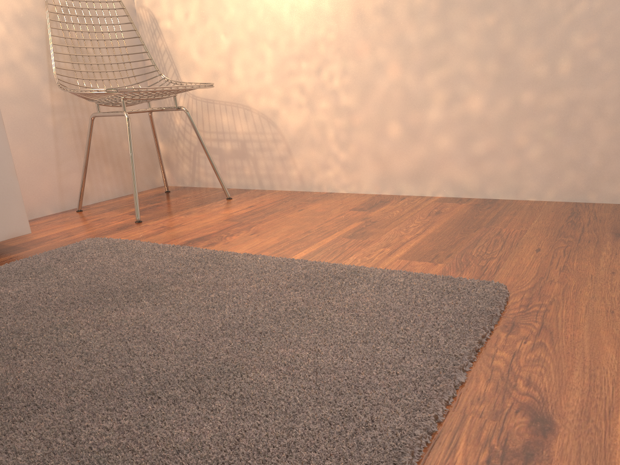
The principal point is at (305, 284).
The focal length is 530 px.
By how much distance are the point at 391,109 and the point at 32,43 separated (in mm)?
1417

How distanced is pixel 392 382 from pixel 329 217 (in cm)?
114

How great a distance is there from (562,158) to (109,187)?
6.22 feet

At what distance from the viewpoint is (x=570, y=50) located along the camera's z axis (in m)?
1.68

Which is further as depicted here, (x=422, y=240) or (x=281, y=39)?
(x=281, y=39)

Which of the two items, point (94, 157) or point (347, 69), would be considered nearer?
point (347, 69)

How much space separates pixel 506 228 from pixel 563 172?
0.43 metres

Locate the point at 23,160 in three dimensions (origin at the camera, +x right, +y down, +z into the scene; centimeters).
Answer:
(-111, -49, 211)

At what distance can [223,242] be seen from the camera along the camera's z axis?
163cm

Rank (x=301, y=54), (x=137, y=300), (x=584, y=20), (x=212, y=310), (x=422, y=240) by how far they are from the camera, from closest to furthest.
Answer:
(x=212, y=310) → (x=137, y=300) → (x=422, y=240) → (x=584, y=20) → (x=301, y=54)

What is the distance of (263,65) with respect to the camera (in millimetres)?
2241

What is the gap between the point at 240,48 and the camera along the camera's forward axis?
227cm

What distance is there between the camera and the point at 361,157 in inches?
84.9

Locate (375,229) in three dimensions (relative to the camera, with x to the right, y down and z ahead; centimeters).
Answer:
(21, -17, 166)

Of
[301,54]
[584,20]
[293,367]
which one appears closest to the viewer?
[293,367]

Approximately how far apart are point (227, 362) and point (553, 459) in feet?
1.58

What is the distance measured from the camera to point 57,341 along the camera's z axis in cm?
98

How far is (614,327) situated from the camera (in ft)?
3.03

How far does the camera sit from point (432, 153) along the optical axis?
201cm

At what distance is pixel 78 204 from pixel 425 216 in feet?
4.70

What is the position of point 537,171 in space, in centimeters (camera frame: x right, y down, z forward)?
(80, -39, 184)

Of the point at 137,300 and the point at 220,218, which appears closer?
the point at 137,300

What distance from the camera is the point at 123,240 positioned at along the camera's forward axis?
5.45 ft
